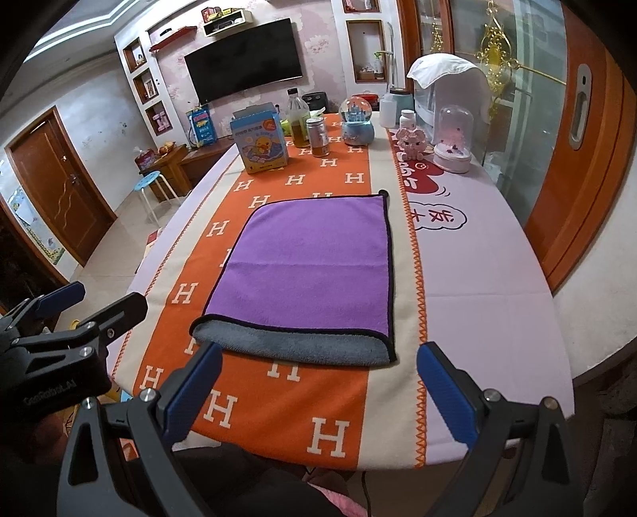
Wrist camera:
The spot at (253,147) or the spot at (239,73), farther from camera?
the spot at (239,73)
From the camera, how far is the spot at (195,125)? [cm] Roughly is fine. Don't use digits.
two hundred four centimetres
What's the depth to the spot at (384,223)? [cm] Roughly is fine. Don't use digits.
forty-three centimetres
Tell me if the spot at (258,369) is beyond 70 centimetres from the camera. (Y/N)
N
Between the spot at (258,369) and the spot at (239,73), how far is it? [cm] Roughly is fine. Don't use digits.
two hundred fifty-one centimetres
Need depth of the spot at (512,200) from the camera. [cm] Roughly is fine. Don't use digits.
sixty centimetres
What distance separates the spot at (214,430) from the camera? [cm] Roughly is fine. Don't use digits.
twenty-six centimetres
